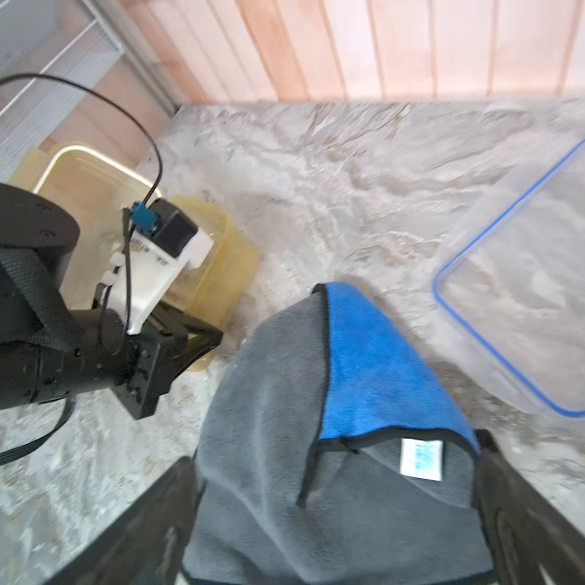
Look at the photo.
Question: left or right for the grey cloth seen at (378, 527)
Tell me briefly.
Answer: Going by the photo, right.

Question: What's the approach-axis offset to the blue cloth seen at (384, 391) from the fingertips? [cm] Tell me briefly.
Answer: Looks like 12.9 centimeters.

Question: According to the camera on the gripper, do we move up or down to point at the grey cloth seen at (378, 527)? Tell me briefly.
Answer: Looks like down.

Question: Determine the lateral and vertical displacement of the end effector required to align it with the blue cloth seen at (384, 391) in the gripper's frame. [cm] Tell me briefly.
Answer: Move 3.1 centimeters to the right and 9.0 centimeters down.

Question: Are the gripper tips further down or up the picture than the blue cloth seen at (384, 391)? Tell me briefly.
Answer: In the picture, the gripper tips appear further down.

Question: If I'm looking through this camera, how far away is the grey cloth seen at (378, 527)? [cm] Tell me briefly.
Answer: It's 23.8 centimeters away.

